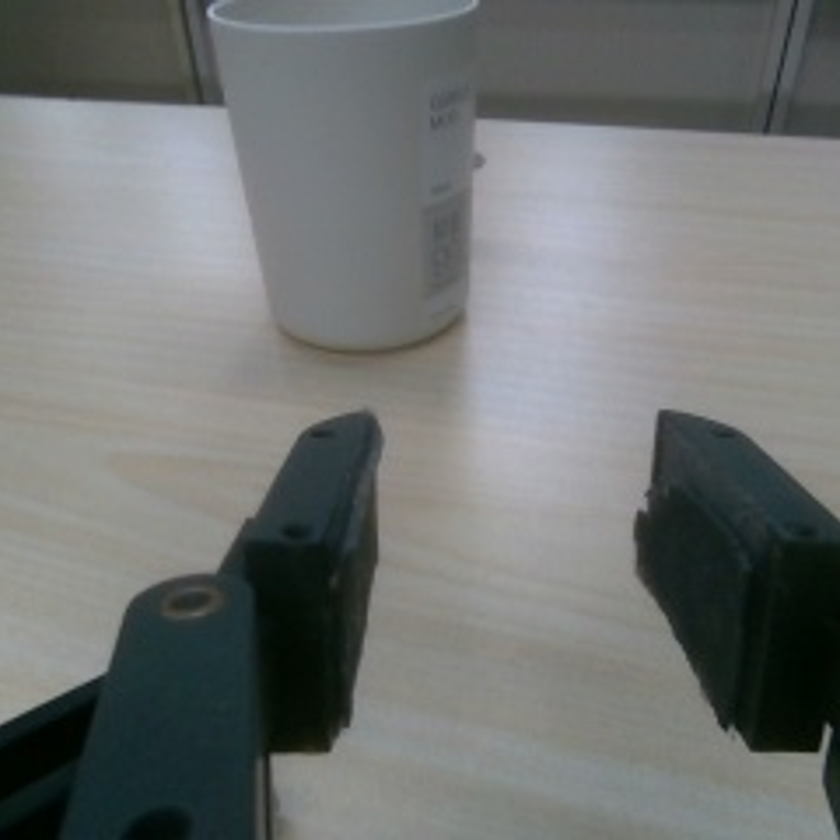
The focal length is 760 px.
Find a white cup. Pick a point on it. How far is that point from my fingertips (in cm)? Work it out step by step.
Where the fingertips would meet: pixel (504, 465), depth: about 11.2 cm
White cup: pixel (344, 71), depth: about 19.2 cm
Forward = object depth - fingertip depth = 19.2 - 11.2 = 8.0 cm
Right of the fingertips: about -3.4 cm
Down from the fingertips: about -9.5 cm
Distance = sqrt(forward^2 + right^2 + down^2) = sqrt(8.0^2 + (-3.4)^2 + (-9.5)^2) = 12.9 cm
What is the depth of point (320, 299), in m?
0.237
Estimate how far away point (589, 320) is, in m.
0.264
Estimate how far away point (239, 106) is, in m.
0.209
